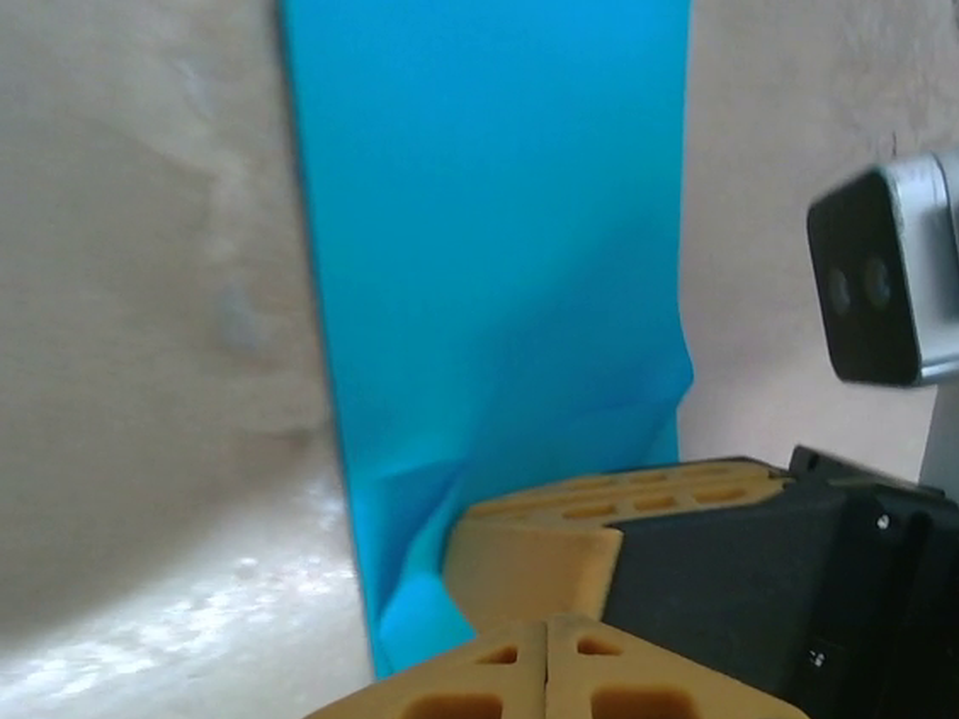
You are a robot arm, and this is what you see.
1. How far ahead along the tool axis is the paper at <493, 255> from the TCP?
about 5.5 cm
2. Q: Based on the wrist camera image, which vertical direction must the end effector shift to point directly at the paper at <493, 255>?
up
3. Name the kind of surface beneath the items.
A light brown, wood-like surface
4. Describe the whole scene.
A bright blue, flexible sheet lies on a light brown surface, with creases towards its lower end. A black robotic gripper with orange-yellow slotted fingers is pressed against the sheet from the right, and more orange-yellow fingertips show at the bottom edge. A silver device with a dark front is at the right.
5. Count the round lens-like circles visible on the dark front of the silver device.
Two
